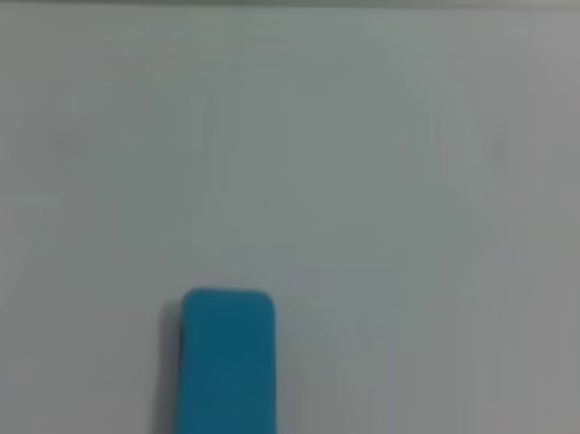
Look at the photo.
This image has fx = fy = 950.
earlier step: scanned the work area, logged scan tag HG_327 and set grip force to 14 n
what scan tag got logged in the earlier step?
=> HG_327
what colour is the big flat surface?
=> pale grey or off-white
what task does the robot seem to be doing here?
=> can't tell, maybe approaching the blue object
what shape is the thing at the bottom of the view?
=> it looks like a long rectangle with rounded corners, cut off by the bottom edge.
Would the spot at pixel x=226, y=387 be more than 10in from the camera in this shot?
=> Yes.
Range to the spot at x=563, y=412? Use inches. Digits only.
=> 18.0
